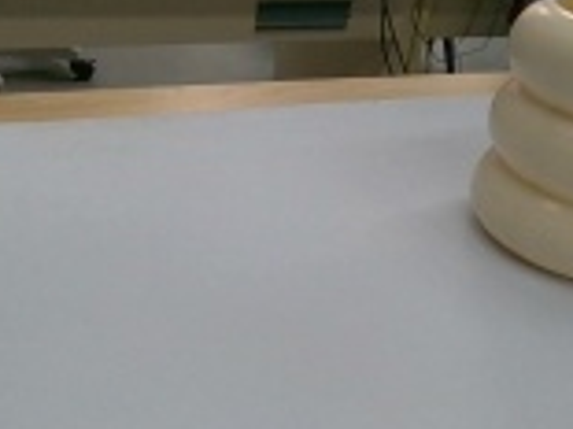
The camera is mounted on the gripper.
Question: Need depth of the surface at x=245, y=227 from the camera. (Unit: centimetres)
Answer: 33.9 centimeters from the camera.

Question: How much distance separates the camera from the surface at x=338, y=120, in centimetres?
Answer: 46.3 centimeters or so.

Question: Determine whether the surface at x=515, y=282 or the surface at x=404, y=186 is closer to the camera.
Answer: The surface at x=515, y=282 sits closer.

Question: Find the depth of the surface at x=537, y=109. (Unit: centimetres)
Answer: 32.0 centimeters or so.

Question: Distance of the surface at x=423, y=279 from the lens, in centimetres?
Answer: Approximately 32.0 centimeters.

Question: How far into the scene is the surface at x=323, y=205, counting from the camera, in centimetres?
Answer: I'd estimate 36.6 centimeters.

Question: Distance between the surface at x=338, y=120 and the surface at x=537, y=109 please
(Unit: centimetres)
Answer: That's roughly 16.0 centimeters.

